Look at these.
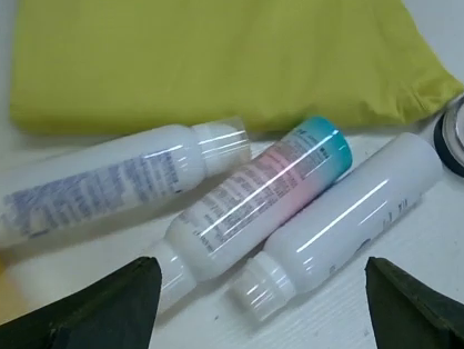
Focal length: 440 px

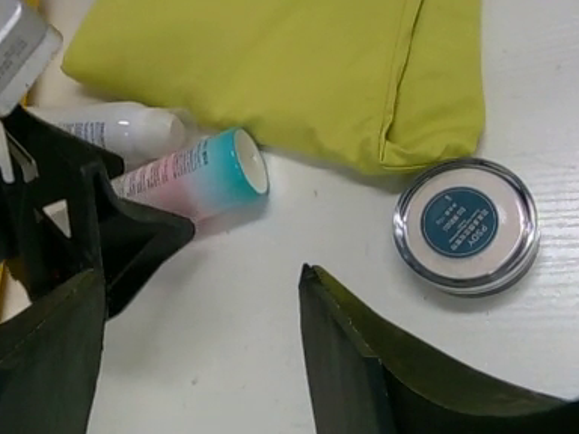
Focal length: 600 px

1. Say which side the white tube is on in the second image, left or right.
left
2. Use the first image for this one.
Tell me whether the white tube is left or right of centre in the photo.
right
